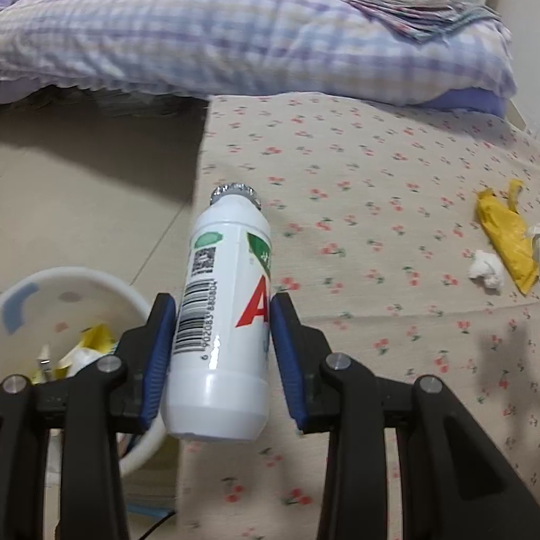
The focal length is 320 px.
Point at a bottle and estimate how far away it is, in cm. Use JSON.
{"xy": [215, 387], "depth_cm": 8.7}
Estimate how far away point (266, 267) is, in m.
0.125
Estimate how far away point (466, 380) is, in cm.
17.0
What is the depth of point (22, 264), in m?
0.609
